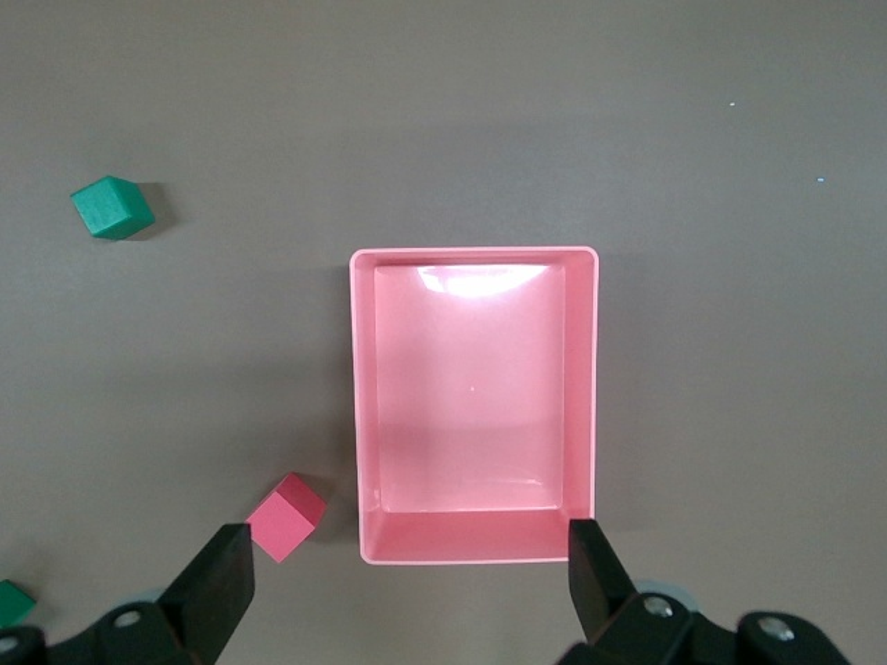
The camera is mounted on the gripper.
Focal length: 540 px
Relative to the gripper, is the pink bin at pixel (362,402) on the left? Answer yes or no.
yes

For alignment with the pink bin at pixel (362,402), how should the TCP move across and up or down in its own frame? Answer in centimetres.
left 7.2 cm, down 5.4 cm

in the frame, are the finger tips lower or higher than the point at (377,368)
lower

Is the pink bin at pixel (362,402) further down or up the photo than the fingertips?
up

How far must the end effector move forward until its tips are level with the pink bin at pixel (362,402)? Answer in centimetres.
approximately 38.1 cm

